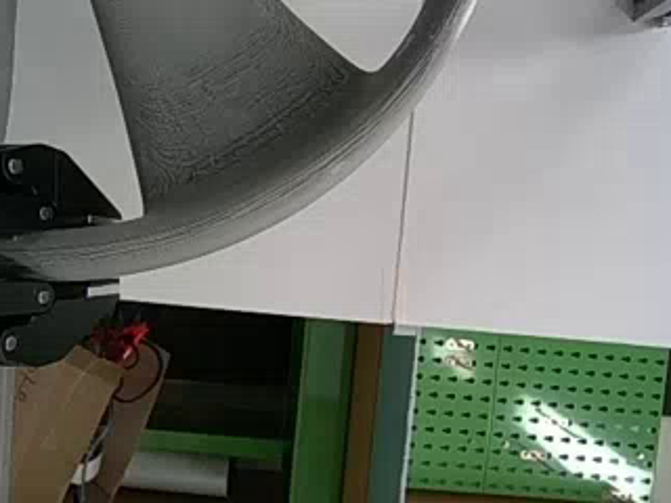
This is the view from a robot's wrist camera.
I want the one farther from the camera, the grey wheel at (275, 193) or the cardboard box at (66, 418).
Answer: The cardboard box
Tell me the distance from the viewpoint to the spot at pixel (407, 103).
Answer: 13.6 centimeters
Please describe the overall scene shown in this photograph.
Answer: A large grey, wheel-shaped object with a curved rim is held by black gripper jaws in front of a white surface. Along the lower part of the view are a green perforated panel, green framing around a dark recess, and brown cardboard with something red beside it. Bright light reflects off part of the green panel.
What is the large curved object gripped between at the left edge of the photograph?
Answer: Black gripper jaws
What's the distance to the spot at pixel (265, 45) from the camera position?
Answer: 14.3 centimeters
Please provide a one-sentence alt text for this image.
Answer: A black gripper holds a large grey wheel-like object above a white surface, with a green perforated panel and brown cardboard visible below.
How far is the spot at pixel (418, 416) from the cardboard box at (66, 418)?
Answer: 92.7 centimeters
